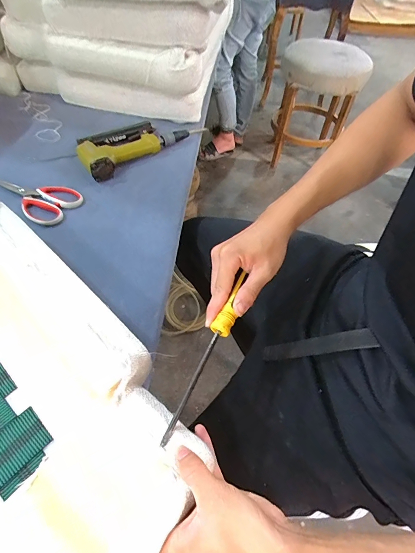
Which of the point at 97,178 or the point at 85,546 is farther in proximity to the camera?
the point at 97,178

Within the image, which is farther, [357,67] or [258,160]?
[258,160]

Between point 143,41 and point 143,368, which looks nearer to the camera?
point 143,368

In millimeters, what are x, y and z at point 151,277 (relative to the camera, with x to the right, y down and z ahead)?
(-94, 1, 530)

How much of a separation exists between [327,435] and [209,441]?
5.43 inches

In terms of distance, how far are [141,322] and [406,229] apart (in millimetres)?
355

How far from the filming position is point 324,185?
1.329ft

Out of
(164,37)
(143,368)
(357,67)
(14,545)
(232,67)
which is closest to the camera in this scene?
(14,545)

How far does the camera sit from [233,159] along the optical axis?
1975 millimetres

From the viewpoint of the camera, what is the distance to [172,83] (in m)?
0.683

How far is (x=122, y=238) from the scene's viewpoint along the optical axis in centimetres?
57.6

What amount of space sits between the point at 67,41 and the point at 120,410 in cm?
78.4

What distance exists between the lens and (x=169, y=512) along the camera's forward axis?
0.940 feet

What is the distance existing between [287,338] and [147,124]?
585 mm

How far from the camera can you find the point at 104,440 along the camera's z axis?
1.030 ft

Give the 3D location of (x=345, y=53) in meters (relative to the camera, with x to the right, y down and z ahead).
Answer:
(0.677, -1.092, 1.542)

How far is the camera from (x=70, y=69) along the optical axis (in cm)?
72.1

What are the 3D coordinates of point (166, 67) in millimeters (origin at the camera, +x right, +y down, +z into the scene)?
(-85, -437, 656)

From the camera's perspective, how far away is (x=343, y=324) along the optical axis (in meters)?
0.390

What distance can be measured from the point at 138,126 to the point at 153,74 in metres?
0.115

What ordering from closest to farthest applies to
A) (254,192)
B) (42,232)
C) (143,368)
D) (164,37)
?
(143,368)
(42,232)
(164,37)
(254,192)

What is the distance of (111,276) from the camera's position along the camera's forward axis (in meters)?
0.523

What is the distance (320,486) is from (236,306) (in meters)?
0.221
